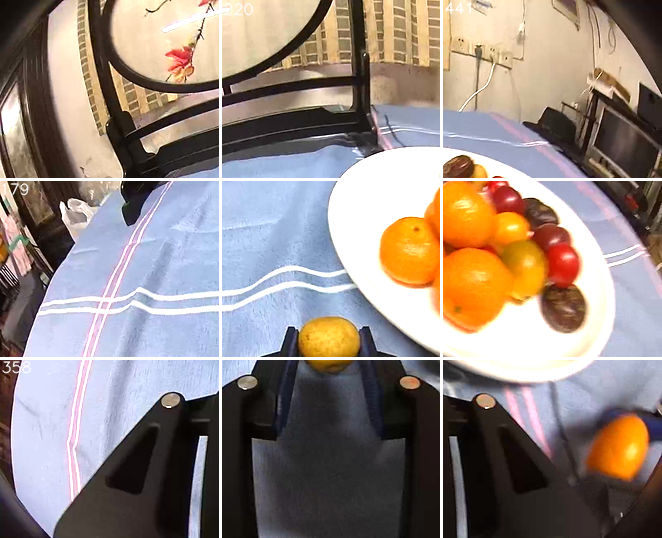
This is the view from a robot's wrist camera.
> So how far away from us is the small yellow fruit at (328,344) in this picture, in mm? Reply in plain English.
From the lens, the small yellow fruit at (328,344) is about 107 mm away.
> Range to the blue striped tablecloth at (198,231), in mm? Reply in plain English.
Measured from the camera, the blue striped tablecloth at (198,231) is 225 mm away.
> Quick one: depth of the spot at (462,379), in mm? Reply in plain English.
The spot at (462,379) sits 121 mm from the camera.
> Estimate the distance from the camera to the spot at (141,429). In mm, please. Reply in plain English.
The spot at (141,429) has a depth from the camera of 51 mm.
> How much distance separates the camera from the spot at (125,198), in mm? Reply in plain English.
The depth of the spot at (125,198) is 258 mm.
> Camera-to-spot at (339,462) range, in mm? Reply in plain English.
The spot at (339,462) appears at a camera distance of 100 mm.
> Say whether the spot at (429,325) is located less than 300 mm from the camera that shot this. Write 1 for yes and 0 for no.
1
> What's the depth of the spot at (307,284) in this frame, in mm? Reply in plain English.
The spot at (307,284) sits 169 mm from the camera.
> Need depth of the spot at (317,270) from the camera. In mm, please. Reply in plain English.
The spot at (317,270) is at a depth of 178 mm.
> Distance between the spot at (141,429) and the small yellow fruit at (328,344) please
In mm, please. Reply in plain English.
The spot at (141,429) and the small yellow fruit at (328,344) sit about 82 mm from each other.
